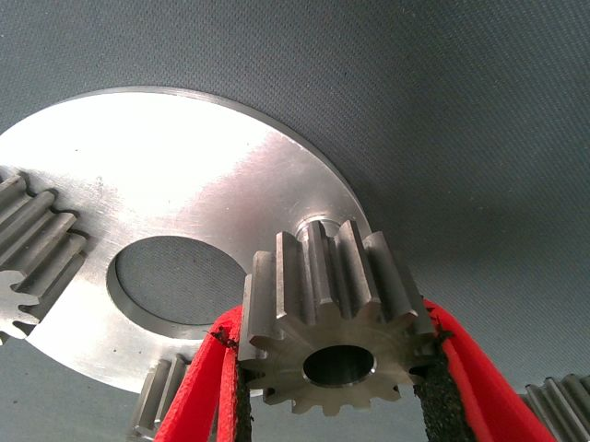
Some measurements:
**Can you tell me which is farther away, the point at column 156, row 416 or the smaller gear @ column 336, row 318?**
The point at column 156, row 416

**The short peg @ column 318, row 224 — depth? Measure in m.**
0.086 m

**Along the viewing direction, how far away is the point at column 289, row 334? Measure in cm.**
6.8 cm

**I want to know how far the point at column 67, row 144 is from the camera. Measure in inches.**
3.4 in

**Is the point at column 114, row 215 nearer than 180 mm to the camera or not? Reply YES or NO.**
YES

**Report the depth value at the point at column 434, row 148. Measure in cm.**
9.9 cm

